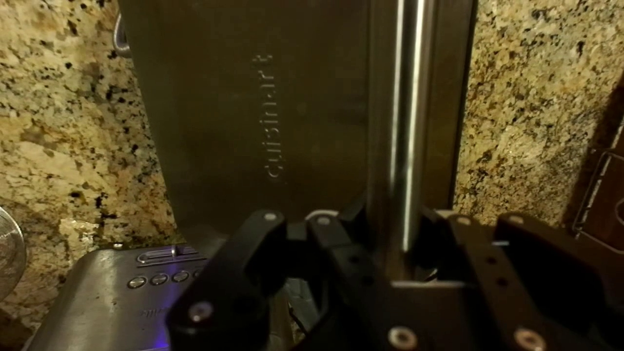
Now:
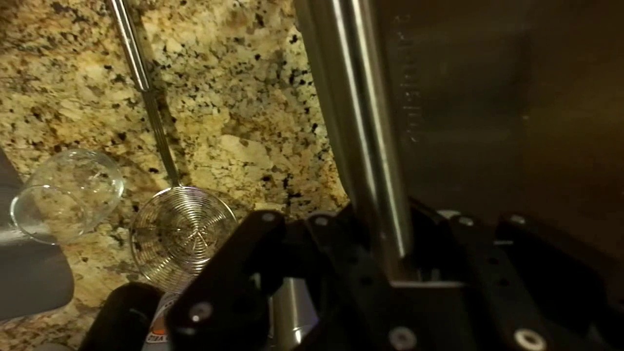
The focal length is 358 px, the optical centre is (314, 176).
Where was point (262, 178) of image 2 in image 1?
[70, 194]
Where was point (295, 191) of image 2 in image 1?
[110, 212]
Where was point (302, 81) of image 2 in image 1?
[121, 99]
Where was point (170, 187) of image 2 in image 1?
out of view
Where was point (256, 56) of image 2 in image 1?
[67, 64]
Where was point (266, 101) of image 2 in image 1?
[78, 113]
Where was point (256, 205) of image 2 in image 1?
[62, 222]
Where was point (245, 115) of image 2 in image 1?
[51, 124]
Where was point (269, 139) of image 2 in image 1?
[81, 153]
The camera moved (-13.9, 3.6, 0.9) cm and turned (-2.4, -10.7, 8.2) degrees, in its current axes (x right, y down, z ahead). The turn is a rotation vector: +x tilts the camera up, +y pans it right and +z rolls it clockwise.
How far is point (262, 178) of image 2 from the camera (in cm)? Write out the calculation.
In image 1: (70, 194)
Lens distortion: small
Corrected for the turn = (70, 194) rotated by (2.4, 10.7, -8.2) degrees = (161, 205)
Disparity in x = 161 - 262 = -101 px
Pixels from centre = 161 - 314 = -153 px
Depth = (focal length × move right - pixels from centre × move ahead) / disparity = (358 × (-13.9) - (-153) × 0.9) / (-101) = (-4976.2 - (-137.7)) / (-101) = -4838.5 / (-101) = 47.9 cm
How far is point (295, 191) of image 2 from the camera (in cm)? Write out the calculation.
In image 1: (110, 212)
Lens distortion: small
Corrected for the turn = (110, 212) rotated by (2.4, 10.7, -8.2) degrees = (197, 216)
Disparity in x = 197 - 295 = -98 px
Pixels from centre = 197 - 314 = -117 px
Depth = (focal length × move right - pixels from centre × move ahead) / disparity = (358 × (-13.9) - (-117) × 0.9) / (-98) = (-4976.2 - (-105.3)) / (-98) = -4870.9 / (-98) = 49.7 cm
